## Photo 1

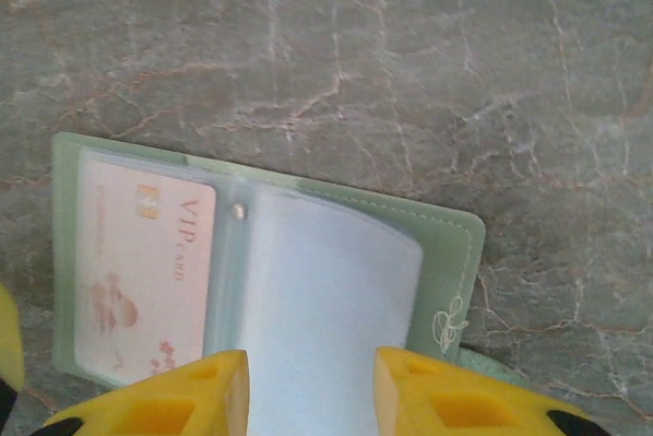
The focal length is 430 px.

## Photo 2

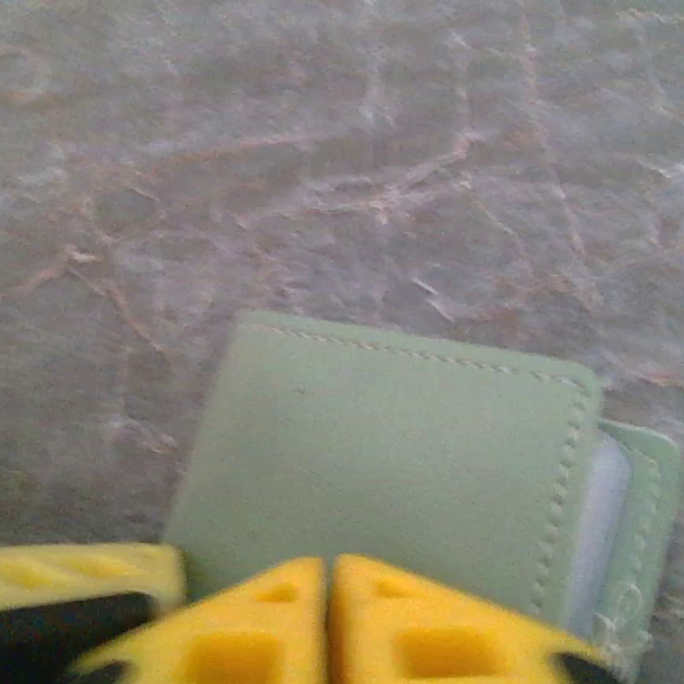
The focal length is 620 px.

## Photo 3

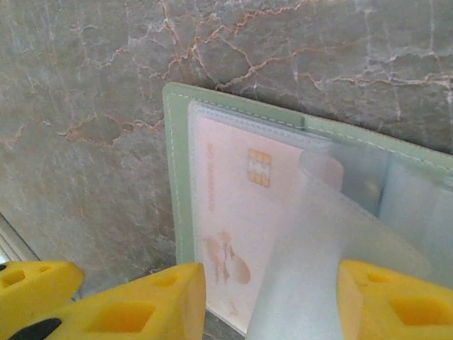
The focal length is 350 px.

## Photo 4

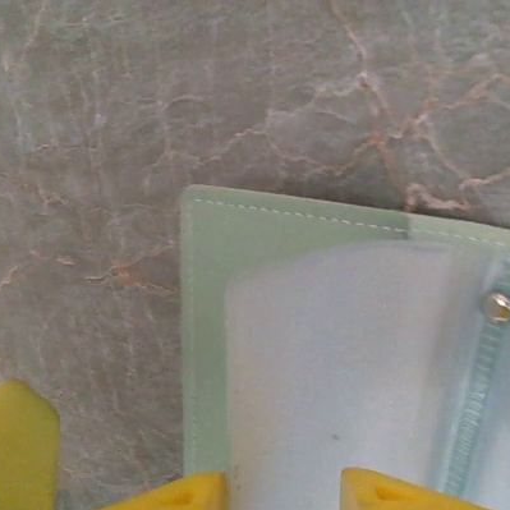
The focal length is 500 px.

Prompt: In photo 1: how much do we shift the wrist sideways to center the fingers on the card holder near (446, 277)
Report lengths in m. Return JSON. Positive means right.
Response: {"right_m": 0.041}

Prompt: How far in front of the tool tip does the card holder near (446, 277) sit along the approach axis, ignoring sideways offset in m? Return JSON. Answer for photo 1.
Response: {"value_m": 0.037}

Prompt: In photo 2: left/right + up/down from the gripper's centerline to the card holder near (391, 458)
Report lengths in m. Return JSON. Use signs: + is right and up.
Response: {"right_m": 0.009, "up_m": 0.014}

